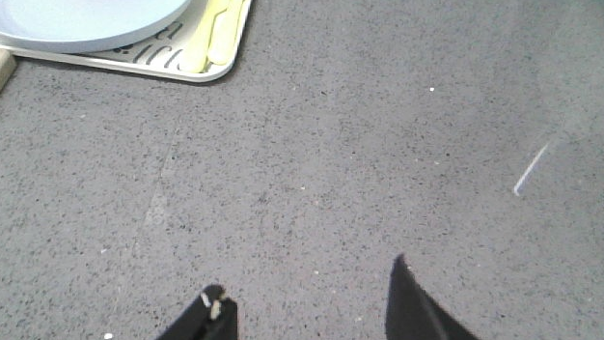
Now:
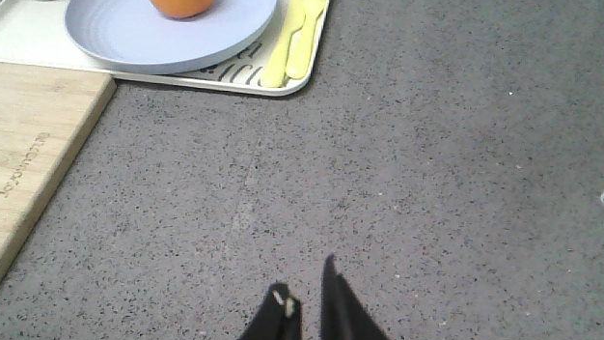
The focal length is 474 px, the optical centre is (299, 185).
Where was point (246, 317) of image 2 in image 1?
[157, 318]
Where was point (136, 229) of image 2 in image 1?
[35, 224]
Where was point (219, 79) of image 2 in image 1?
[134, 61]
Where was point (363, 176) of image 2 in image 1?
[286, 169]
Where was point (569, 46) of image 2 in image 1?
[489, 44]
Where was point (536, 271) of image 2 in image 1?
[449, 266]
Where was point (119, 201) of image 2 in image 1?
[16, 193]
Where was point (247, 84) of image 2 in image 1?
[165, 67]
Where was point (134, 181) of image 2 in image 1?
[34, 170]
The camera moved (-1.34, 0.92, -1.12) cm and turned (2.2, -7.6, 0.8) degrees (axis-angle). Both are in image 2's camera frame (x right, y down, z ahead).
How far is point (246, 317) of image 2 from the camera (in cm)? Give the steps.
In image 1: (157, 318)
Lens distortion: small
Corrected for the turn = (157, 318) rotated by (-2.2, 7.6, -0.8) degrees = (224, 335)
Disparity in x = 224 - 246 = -22 px
Pixels from centre = 224 - 299 = -75 px
Depth = (focal length × move right - pixels from centre × move ahead) / disparity = (474 × (-1.34) - (-75) × (-1.12)) / (-22) = (-635.16 - 84) / (-22) = -719.16 / (-22) = 32.7 cm
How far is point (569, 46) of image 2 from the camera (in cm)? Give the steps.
In image 1: (489, 44)
Lens distortion: small
Corrected for the turn = (489, 44) rotated by (-2.2, 7.6, -0.8) degrees = (562, 52)
Disparity in x = 562 - 569 = -7 px, too small to triangulate
Estimated depth ≈ 49.3 cm
